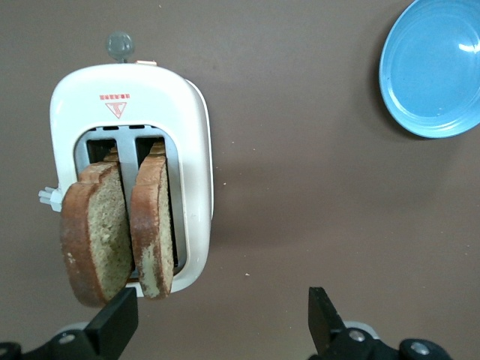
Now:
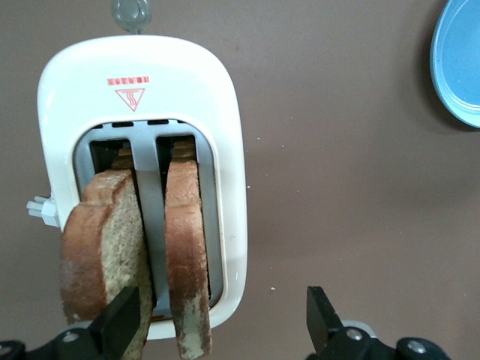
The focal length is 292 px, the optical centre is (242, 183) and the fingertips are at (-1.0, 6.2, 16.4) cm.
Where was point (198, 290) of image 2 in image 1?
[152, 241]
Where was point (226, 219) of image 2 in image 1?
[188, 201]
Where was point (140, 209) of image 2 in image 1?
[123, 192]
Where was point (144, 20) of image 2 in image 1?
[129, 52]
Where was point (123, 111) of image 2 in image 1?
[111, 118]
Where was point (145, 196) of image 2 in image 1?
[127, 183]
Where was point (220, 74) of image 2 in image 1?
[183, 92]
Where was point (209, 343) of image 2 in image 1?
[163, 284]
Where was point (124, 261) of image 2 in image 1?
[106, 225]
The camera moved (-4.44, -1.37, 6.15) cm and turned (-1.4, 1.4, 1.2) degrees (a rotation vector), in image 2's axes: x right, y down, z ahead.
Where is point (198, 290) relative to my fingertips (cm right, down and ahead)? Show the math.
Same point in image 1: (152, 241)
Lens distortion: small
Without the rotation = (152, 241) rotated by (1.4, -1.4, -1.2) degrees = (146, 236)
Shift in y = 236 - 290 = -54 px
Pixels from centre = 236 - 183 = 53 px
Depth = (focal length * move down - pixels from centre * move ahead) / shift = (292 * (-1.37) - 53 * 6.15) / (-54) = (-400.04 - 325.95) / (-54) = -725.99 / (-54) = 13.4 cm
Right of the camera = (x - centre x) * depth / focal length = (198 - 242) * 13.4 / 292 = -2.0 cm
Down from the camera = (y - centre y) * depth / focal length = (290 - 183) * 13.4 / 292 = 4.9 cm
Offset = (right, down, depth) - fingertips = (-2.0, 4.9, 13.4) - (-1.0, 6.2, 16.4) = (-1.0, -1.3, -3.0) cm
Between the fingers? maybe
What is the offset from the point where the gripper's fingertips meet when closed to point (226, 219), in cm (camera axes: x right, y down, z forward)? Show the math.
Same point in image 1: (188, 201)
Lens distortion: small
Without the rotation = (188, 201) rotated by (1.4, -1.4, -1.2) degrees = (181, 195)
Shift in x = 181 - 226 = -45 px
Pixels from centre = 181 - 242 = -61 px
Depth = (focal length * move right - pixels from centre * move ahead) / shift = (292 * (-4.44) - (-61) * 6.15) / (-45) = (-1296.48 - (-375.15)) / (-45) = -921.33 / (-45) = 20.5 cm
Right of the camera = (x - centre x) * depth / focal length = (226 - 242) * 20.5 / 292 = -1.1 cm
Down from the camera = (y - centre y) * depth / focal length = (219 - 183) * 20.5 / 292 = 2.5 cm
Offset = (right, down, depth) - fingertips = (-1.1, 2.5, 20.5) - (-1.0, 6.2, 16.4) = (-0.1, -3.7, 4.1) cm
Between the fingers? no
